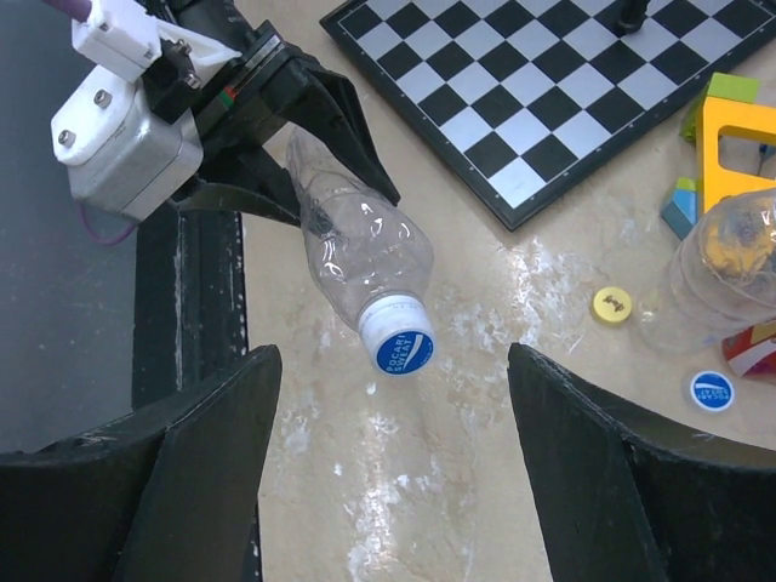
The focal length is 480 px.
To grasp the yellow cap seen at 612,306, the gripper must open about 0.028 meters.
From where the picture was taken, the white cap seen at 394,326 is about 0.193 meters away.
For the white cap seen at 394,326, the width is 0.029 meters.
The direct distance between the white cap seen at 394,326 and the yellow cap seen at 612,306 works out to 0.248 meters.
